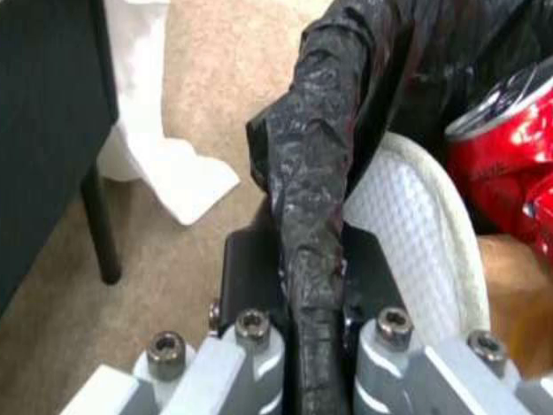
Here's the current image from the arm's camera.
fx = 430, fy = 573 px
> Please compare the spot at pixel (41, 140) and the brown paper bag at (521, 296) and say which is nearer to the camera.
The brown paper bag at (521, 296).
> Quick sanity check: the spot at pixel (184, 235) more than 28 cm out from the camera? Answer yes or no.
Yes.
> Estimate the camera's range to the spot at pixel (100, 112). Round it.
38 cm.
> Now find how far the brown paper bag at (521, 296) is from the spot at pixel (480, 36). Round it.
7 cm.
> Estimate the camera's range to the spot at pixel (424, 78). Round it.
16 cm.
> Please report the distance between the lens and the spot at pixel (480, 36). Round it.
16 cm.
